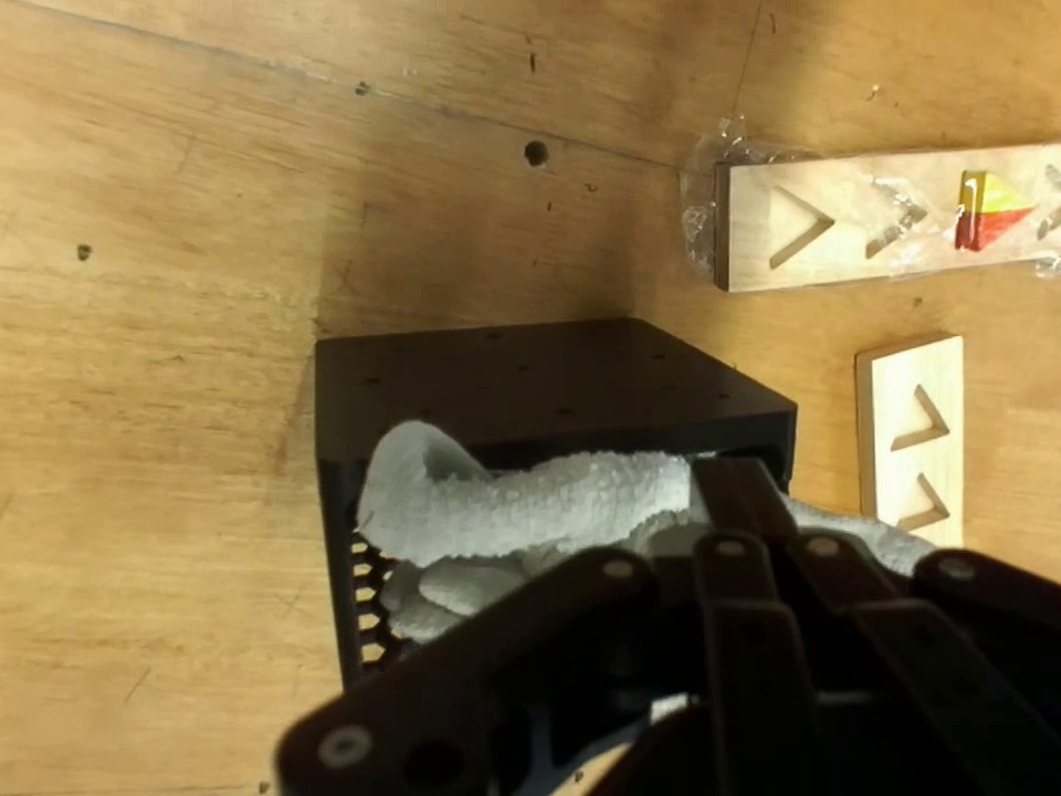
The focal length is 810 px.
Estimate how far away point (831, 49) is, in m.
0.347
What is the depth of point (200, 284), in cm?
30.0
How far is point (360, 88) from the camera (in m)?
0.297
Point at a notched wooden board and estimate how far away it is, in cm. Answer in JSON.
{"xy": [842, 219], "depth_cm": 35.6}
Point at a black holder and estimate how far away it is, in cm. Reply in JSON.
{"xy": [533, 372], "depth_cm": 27.1}
